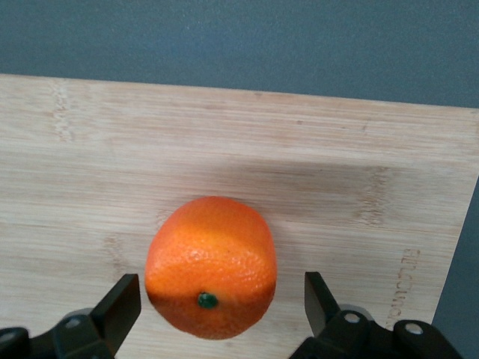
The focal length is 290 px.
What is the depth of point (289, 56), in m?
0.161
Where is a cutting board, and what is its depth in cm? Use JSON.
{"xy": [360, 185], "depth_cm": 16.7}
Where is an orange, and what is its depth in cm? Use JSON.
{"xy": [212, 271], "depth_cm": 12.5}
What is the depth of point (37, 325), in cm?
21.0
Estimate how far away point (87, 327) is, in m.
0.103
